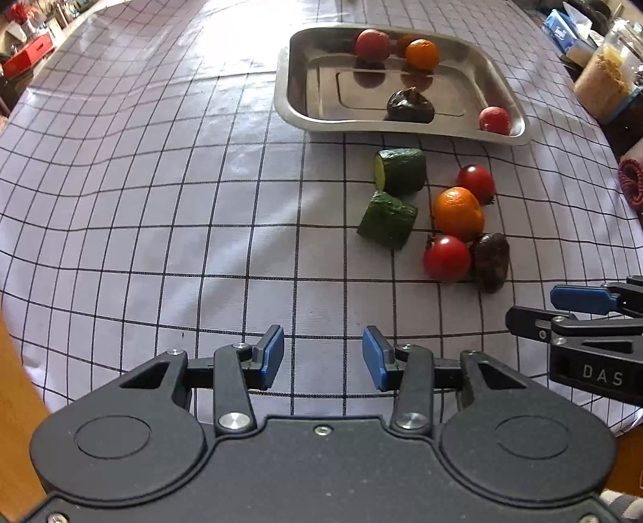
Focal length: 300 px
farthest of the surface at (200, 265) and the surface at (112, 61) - The surface at (112, 61)
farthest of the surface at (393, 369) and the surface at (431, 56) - The surface at (431, 56)
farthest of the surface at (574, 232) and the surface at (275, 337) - The surface at (574, 232)
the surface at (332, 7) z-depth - 34.4 cm
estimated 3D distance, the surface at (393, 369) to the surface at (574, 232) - 28.3 cm
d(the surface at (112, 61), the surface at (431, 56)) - 46.5 cm
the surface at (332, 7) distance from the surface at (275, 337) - 48.6 cm
